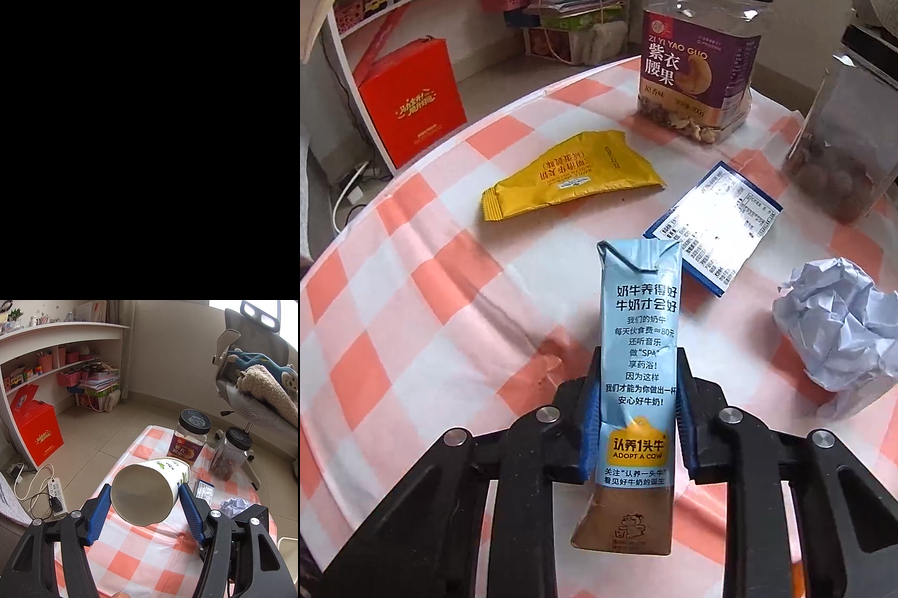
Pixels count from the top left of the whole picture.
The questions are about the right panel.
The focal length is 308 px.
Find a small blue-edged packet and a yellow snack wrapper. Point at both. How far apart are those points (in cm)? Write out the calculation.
Small blue-edged packet: pixel (715, 228), depth ~ 18.2 cm
Yellow snack wrapper: pixel (571, 175), depth ~ 21.8 cm
Offset in the image plane ~ 10.9 cm
Depth offset = 21.8 - 18.2 = 3.6 cm
Distance = sqrt(offset in the image plane**2 + depth offset**2) = sqrt(10.9**2 + 3.6**2) = 11.5 cm
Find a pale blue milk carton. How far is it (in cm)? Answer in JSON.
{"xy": [636, 380], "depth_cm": 9.5}
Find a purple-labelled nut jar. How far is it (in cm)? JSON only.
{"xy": [700, 59], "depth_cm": 18.8}
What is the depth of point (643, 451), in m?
0.088
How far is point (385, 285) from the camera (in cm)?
17.2
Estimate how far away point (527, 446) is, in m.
0.064
